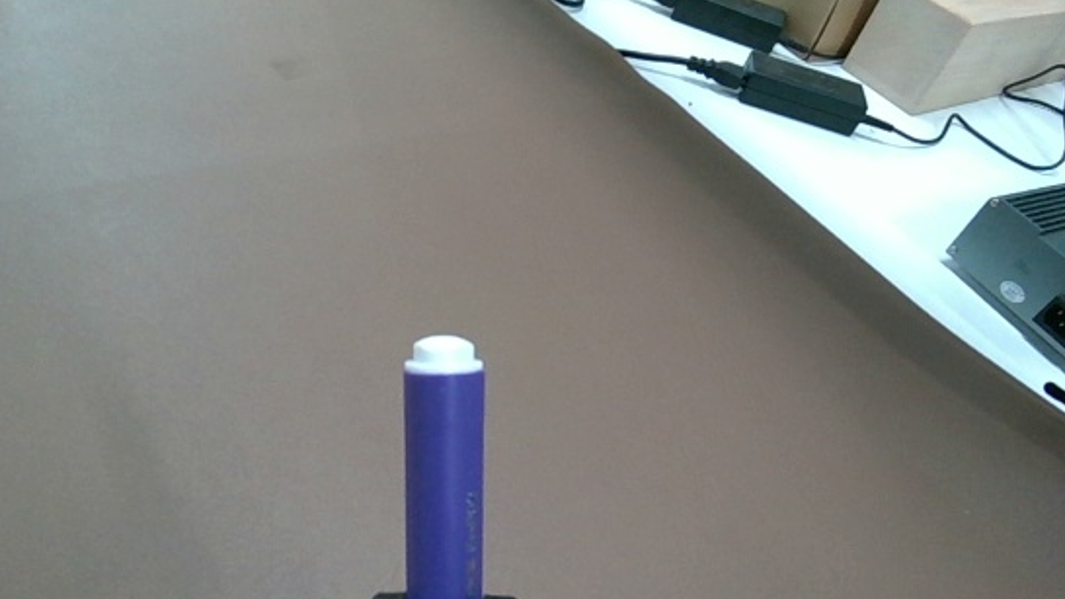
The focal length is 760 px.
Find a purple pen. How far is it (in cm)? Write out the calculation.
Position in the image: (441, 373)
Edge pixels: (408, 576), (480, 576)
Span in pixels = 480 − 408 = 72 px
True span ≈ 1.4 cm
Distance = focal length × true span / span in pixels = 760 × 1.4 / 72 = 14.8 cm
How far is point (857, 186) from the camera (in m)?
0.587
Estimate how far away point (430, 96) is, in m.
0.521
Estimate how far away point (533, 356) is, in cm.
38.3
